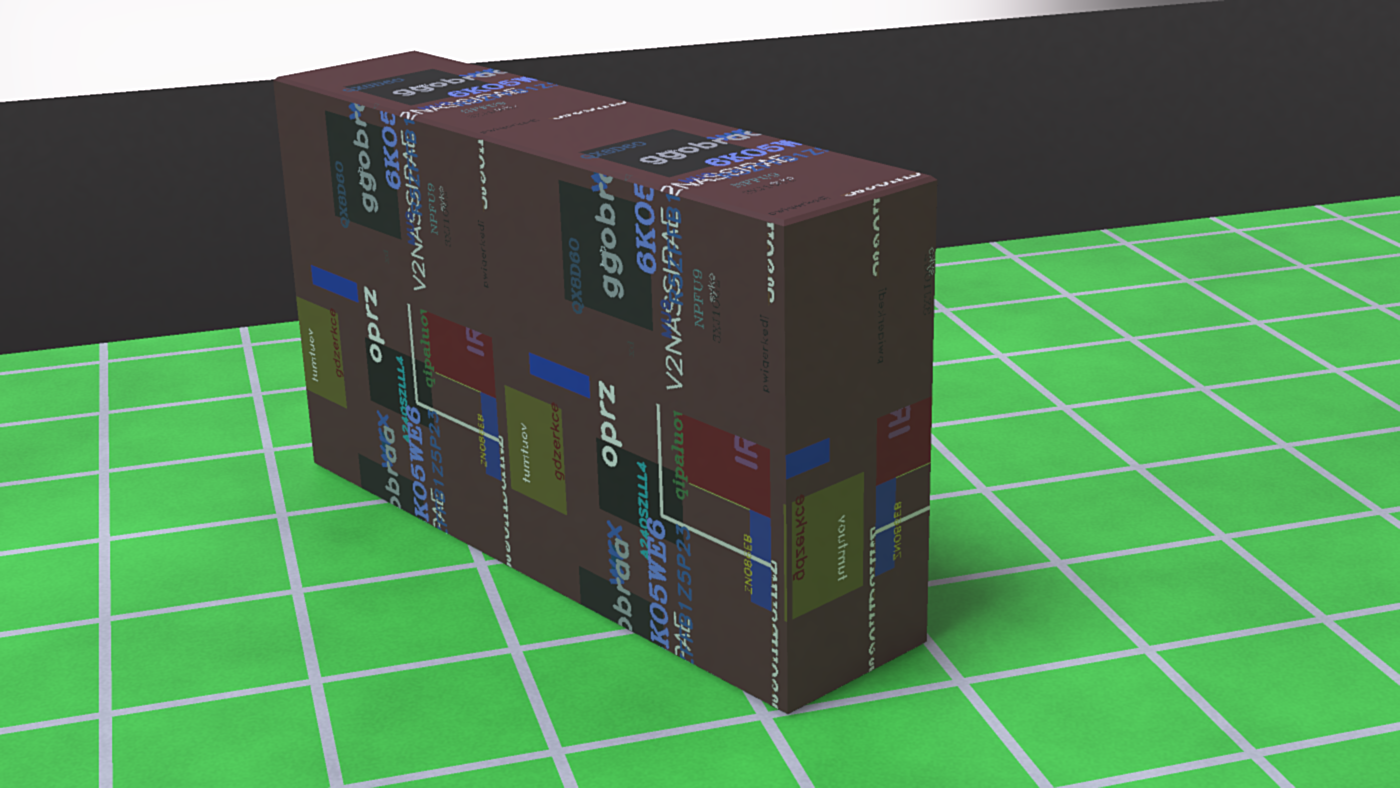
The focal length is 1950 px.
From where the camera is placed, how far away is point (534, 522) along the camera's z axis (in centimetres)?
41.3

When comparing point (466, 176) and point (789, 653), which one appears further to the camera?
point (466, 176)

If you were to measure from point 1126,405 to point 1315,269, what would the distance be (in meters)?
0.133

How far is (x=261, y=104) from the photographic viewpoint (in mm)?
4375

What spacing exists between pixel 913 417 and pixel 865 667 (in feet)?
0.166

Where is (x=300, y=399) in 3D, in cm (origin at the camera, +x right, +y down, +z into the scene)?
(-10.7, 0.1, 52.1)

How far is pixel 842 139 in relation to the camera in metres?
3.967

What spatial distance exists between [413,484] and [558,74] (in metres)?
4.220

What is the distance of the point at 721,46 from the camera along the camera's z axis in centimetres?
483.6

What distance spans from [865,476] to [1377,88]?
422.0cm

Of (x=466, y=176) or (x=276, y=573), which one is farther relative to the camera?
(x=276, y=573)

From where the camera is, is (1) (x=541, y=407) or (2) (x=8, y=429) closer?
(1) (x=541, y=407)

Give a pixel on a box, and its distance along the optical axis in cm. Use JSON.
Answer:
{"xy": [625, 356], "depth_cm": 37.3}

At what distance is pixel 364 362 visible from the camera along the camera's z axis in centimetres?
44.8

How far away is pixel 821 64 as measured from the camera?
4.620 m

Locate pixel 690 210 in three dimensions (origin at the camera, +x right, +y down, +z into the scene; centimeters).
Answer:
(-0.2, -3.3, 34.7)

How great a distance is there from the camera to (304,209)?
0.450 m

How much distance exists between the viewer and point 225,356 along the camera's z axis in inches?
21.77
